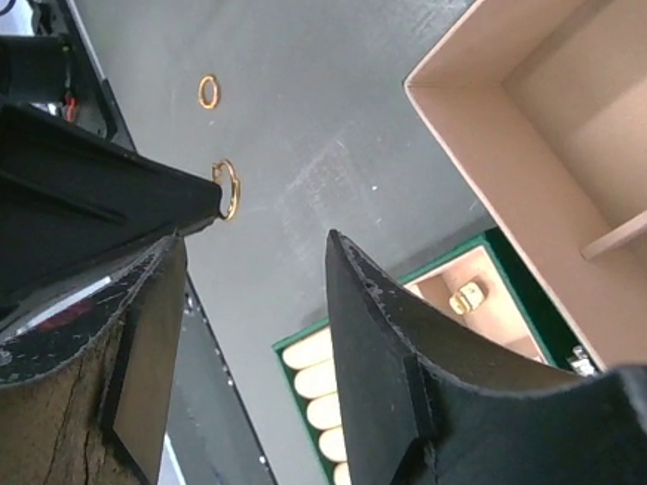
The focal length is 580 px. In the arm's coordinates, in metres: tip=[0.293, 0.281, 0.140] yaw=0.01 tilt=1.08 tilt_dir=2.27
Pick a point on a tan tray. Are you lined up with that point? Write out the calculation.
Tan tray: pixel (582, 95)
Spot straight below the gripper: (498, 196)
Gap right in the image ~ 0.031 m
Gap up in the image ~ 0.040 m
Image right, in the arm's axes = (cos(yaw), sin(yaw)) = (cos(0.01), sin(0.01)) = (1.000, 0.010)
Image up, in the arm's axes = (-sin(yaw), cos(yaw)) = (-0.010, 1.000)
Move = gap right * image right + gap up * image up = 0.031 * (1.000, 0.010) + 0.040 * (-0.010, 1.000) = (0.031, 0.040) m
Goal = tip + move = (0.293, 0.281) + (0.031, 0.040) = (0.324, 0.321) m
Length of the move = sqrt(0.031**2 + 0.040**2) = 0.051 m
Lined up (within 0.02 m)? 0.051 >= 0.02, so no
